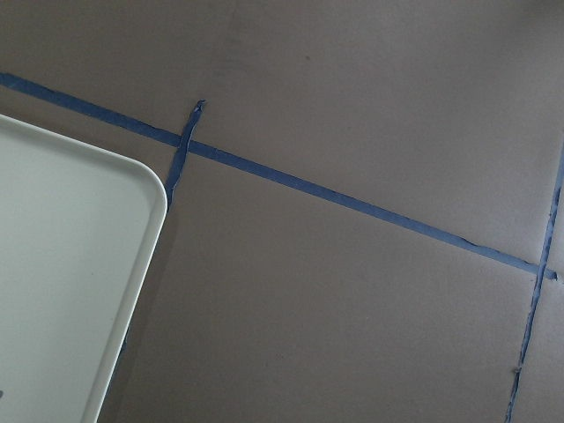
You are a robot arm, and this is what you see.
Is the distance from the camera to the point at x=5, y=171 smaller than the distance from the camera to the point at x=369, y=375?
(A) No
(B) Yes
B

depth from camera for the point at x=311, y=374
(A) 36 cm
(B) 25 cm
A

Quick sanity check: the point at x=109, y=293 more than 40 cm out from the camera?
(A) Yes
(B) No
B

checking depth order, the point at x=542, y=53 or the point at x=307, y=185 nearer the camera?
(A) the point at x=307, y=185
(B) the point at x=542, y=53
A

